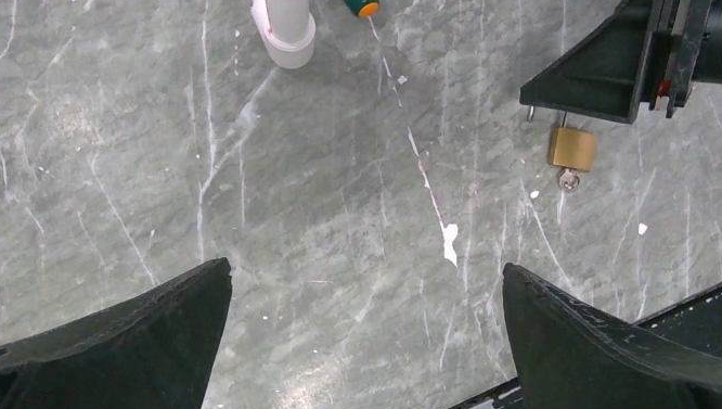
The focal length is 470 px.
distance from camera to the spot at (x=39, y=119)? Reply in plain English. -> Its depth is about 0.328 m.
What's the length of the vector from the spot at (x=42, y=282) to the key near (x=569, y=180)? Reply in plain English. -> Roughly 0.401 m.
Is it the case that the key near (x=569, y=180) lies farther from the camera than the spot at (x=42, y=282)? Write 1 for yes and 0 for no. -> 1
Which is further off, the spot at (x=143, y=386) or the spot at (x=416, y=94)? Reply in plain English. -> Probably the spot at (x=416, y=94).
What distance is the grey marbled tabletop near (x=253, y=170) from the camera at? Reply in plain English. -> Looks like 0.347 m.
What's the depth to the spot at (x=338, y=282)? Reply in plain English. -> Maybe 0.351 m.
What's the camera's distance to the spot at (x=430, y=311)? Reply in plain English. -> The spot at (x=430, y=311) sits about 0.360 m away.
